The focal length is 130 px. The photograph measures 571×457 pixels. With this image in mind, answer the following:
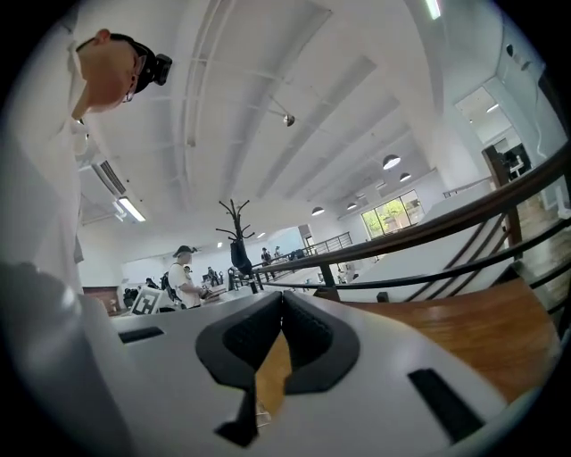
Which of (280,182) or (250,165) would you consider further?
(280,182)

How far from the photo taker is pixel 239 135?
2621 mm

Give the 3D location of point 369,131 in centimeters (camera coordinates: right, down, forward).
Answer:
(258.0, -288.6, 319.3)

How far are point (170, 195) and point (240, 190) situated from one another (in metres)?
2.38

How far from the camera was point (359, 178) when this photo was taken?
18.867ft

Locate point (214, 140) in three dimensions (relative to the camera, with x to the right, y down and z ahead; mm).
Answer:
(-1537, -1896, 2481)

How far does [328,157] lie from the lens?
167.99 inches

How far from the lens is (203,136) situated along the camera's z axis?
2.25 m

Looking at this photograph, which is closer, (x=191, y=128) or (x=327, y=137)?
(x=191, y=128)

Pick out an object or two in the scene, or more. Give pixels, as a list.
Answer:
- table (463, 330)
- person (183, 278)

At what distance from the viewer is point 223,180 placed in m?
3.94

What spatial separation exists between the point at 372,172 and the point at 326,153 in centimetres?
300.9

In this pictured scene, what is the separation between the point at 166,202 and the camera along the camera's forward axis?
3433 millimetres

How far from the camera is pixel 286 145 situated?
11.194 feet

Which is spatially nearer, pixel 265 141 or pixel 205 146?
pixel 205 146

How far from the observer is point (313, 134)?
3.19 meters

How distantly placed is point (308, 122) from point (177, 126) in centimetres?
279.7

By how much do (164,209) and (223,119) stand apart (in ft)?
11.85
